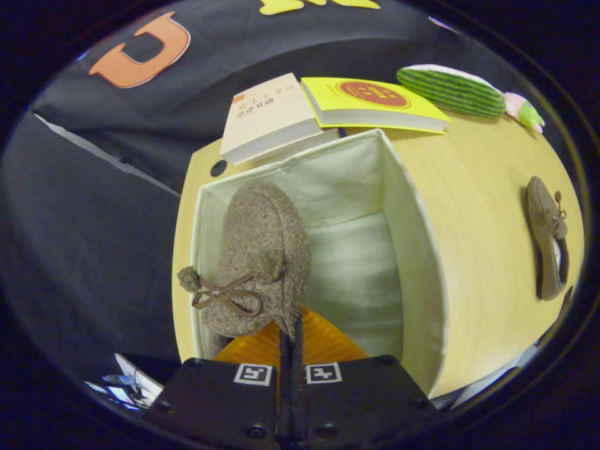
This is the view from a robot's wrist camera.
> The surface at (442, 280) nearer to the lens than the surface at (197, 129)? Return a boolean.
true
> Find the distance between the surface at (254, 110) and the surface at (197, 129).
around 34.4 cm
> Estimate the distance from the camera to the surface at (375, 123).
around 26.6 cm
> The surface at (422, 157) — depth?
around 27.2 cm
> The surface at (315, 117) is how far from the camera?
around 25.4 cm
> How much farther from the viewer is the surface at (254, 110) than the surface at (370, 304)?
around 10.7 cm
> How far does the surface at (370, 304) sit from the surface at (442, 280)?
around 14.3 cm
